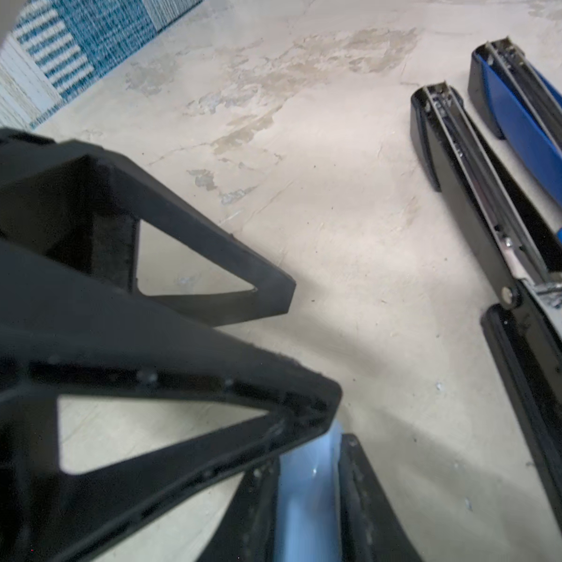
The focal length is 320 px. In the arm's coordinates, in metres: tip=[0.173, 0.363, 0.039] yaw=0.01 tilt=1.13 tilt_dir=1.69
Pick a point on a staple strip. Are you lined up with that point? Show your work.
Staple strip: pixel (306, 491)
Going straight down, the gripper lands at: (306, 457)
Error right in the image ≈ 0.001 m
Error up in the image ≈ -0.008 m
Image right, in the arm's axes = (cos(yaw), sin(yaw)) = (cos(0.01), sin(0.01)) = (1.000, 0.010)
Image up, in the arm's axes = (-sin(yaw), cos(yaw)) = (-0.010, 1.000)
Move = error right · image right + error up · image up = 0.001 · (1.000, 0.010) + (-0.008) · (-0.010, 1.000) = (0.001, -0.008) m
Goal = tip + move = (0.173, 0.363) + (0.001, -0.008) = (0.174, 0.355) m
Length of the move = √(0.001² + (-0.008)²) = 0.008 m
Lined up (within 0.02 m)? 0.008 < 0.02, so yes
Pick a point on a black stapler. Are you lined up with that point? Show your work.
Black stapler: pixel (464, 185)
Going straight down, the gripper lands at: (306, 457)
Error right in the image ≈ 0.076 m
Error up in the image ≈ 0.104 m
Image right, in the arm's axes = (cos(yaw), sin(yaw)) = (cos(0.01), sin(0.01)) = (1.000, 0.010)
Image up, in the arm's axes = (-sin(yaw), cos(yaw)) = (-0.010, 1.000)
Move = error right · image right + error up · image up = 0.076 · (1.000, 0.010) + 0.104 · (-0.010, 1.000) = (0.075, 0.105) m
Goal = tip + move = (0.173, 0.363) + (0.075, 0.105) = (0.248, 0.468) m
Length of the move = √(0.075² + 0.105²) = 0.129 m
Lined up (within 0.02 m)? 0.129 ≥ 0.02, so no
